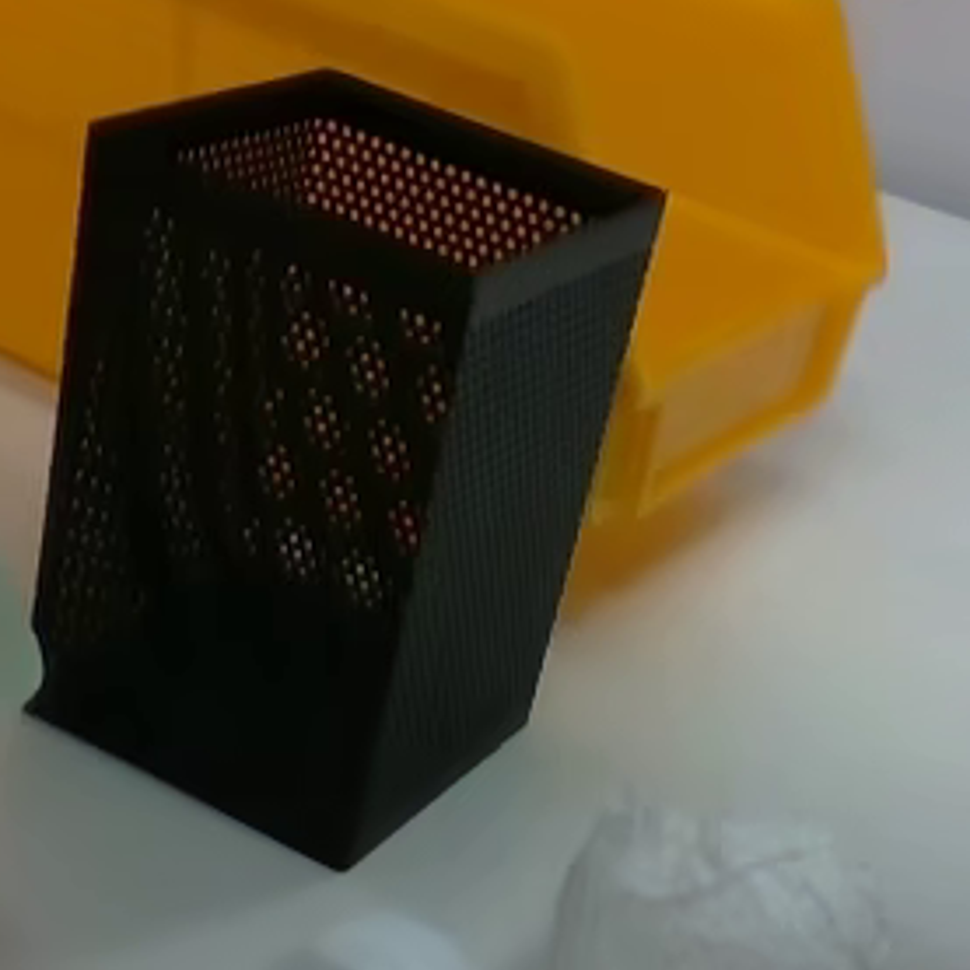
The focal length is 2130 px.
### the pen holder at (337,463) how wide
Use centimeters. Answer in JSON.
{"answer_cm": 9.8}

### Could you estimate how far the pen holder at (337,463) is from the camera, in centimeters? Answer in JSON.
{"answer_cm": 33.3}

